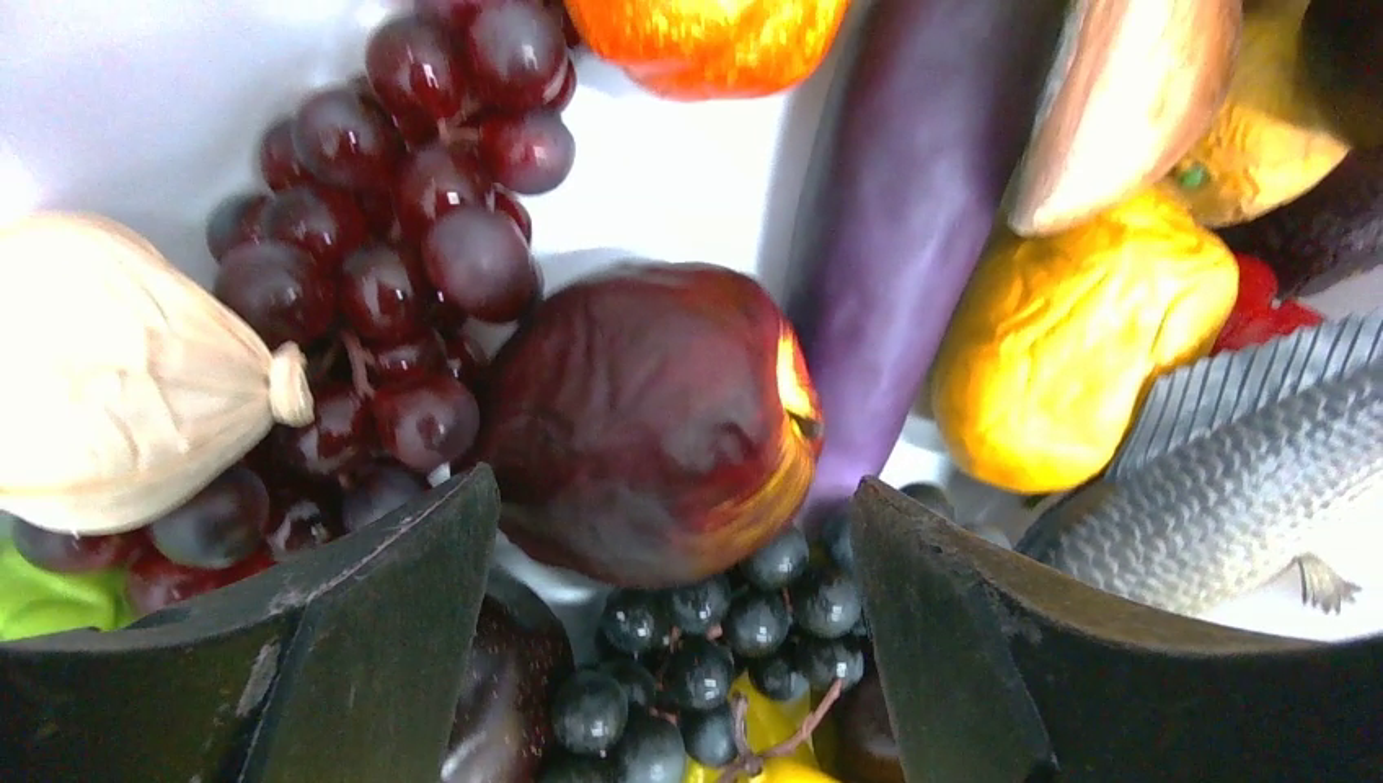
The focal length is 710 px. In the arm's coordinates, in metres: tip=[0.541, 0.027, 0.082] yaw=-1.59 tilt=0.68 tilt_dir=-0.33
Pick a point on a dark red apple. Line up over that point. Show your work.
Dark red apple: pixel (649, 444)
Where the gripper would land: (669, 487)
Error right in the image ~ -0.005 m
Error up in the image ~ 0.012 m
Image right, in the arm's axes = (cos(yaw), sin(yaw)) = (cos(-1.59), sin(-1.59)) = (-0.019, -1.000)
Image up, in the arm's axes = (-sin(yaw), cos(yaw)) = (1.000, -0.019)
Move = error right * image right + error up * image up = -0.005 * (-0.019, -1.000) + 0.012 * (1.000, -0.019) = (0.012, 0.005) m
New position = tip + move = (0.541, 0.027) + (0.012, 0.005) = (0.553, 0.032) m
Length of the move = sqrt(0.012**2 + 0.005**2) = 0.013 m
Lined up before moving (within 0.02 m)? 0.013 < 0.02, so yes
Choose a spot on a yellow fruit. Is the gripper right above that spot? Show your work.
Yellow fruit: pixel (1096, 302)
Where the gripper would land: (669, 487)
Error right in the image ~ 0.109 m
Error up in the image ~ 0.036 m
Image right, in the arm's axes = (cos(yaw), sin(yaw)) = (cos(-1.59), sin(-1.59)) = (-0.019, -1.000)
Image up, in the arm's axes = (-sin(yaw), cos(yaw)) = (1.000, -0.019)
Move = error right * image right + error up * image up = 0.109 * (-0.019, -1.000) + 0.036 * (1.000, -0.019) = (0.034, -0.110) m
New position = tip + move = (0.541, 0.027) + (0.034, -0.110) = (0.575, -0.083) m
Length of the move = sqrt(0.034**2 + (-0.110)**2) = 0.115 m
Lined up (within 0.02 m)? 0.115 >= 0.02, so no
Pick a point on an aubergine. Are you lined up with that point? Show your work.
Aubergine: pixel (933, 97)
Where the gripper would land: (669, 487)
Error right in the image ~ 0.065 m
Error up in the image ~ 0.083 m
Image right, in the arm's axes = (cos(yaw), sin(yaw)) = (cos(-1.59), sin(-1.59)) = (-0.019, -1.000)
Image up, in the arm's axes = (-sin(yaw), cos(yaw)) = (1.000, -0.019)
Move = error right * image right + error up * image up = 0.065 * (-0.019, -1.000) + 0.083 * (1.000, -0.019) = (0.082, -0.067) m
New position = tip + move = (0.541, 0.027) + (0.082, -0.067) = (0.623, -0.040) m
Length of the move = sqrt(0.082**2 + (-0.067)**2) = 0.106 m
Lined up (within 0.02 m)? 0.106 >= 0.02, so no
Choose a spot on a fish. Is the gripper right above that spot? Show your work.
Fish: pixel (1246, 465)
Where the gripper would land: (669, 487)
Error right in the image ~ 0.143 m
Error up in the image ~ -0.003 m
Image right, in the arm's axes = (cos(yaw), sin(yaw)) = (cos(-1.59), sin(-1.59)) = (-0.019, -1.000)
Image up, in the arm's axes = (-sin(yaw), cos(yaw)) = (1.000, -0.019)
Move = error right * image right + error up * image up = 0.143 * (-0.019, -1.000) + (-0.003) * (1.000, -0.019) = (-0.006, -0.143) m
New position = tip + move = (0.541, 0.027) + (-0.006, -0.143) = (0.535, -0.116) m
Length of the move = sqrt((-0.006)**2 + (-0.143)**2) = 0.143 m
Lined up (within 0.02 m)? 0.143 >= 0.02, so no
